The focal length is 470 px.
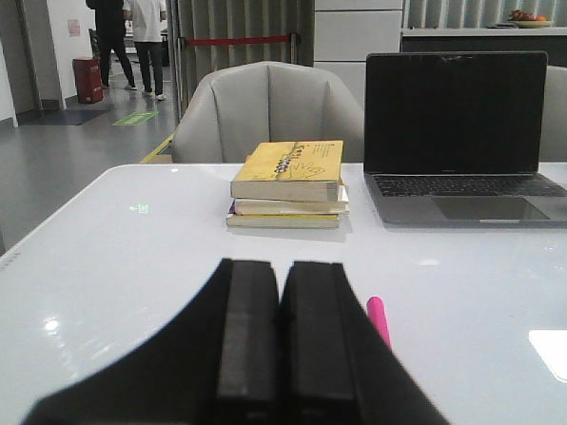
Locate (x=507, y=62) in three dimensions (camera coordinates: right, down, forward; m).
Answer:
(0.373, -0.251, 0.774)

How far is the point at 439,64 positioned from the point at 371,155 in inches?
7.40

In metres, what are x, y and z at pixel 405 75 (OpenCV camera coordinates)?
(0.206, -0.231, 0.781)

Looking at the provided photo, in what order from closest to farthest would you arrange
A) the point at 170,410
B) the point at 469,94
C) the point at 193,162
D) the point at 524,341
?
the point at 170,410 → the point at 524,341 → the point at 469,94 → the point at 193,162

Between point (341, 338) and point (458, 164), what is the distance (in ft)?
2.598

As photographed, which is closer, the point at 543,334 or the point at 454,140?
the point at 543,334

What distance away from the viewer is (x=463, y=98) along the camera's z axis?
0.787 metres

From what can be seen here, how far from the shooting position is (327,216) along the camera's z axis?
2.066 feet

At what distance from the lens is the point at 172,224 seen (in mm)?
648

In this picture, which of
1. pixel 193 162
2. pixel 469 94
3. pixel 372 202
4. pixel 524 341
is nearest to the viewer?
pixel 524 341

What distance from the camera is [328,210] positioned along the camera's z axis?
24.79 inches

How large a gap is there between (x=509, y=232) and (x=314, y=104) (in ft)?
2.141

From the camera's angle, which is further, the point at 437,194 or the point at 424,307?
the point at 437,194

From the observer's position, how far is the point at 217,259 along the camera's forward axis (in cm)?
55.9

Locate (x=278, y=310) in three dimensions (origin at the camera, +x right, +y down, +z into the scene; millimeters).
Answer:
(-1, 20, 97)

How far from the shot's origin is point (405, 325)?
17.19 inches

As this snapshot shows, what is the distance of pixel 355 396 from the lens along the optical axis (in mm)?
72

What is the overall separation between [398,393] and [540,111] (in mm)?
852

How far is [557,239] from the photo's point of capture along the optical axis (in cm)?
59.7

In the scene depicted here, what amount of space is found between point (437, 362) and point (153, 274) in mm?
307

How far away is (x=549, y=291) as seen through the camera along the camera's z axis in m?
0.485

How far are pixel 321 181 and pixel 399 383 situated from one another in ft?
1.766

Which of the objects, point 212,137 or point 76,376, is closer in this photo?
point 76,376
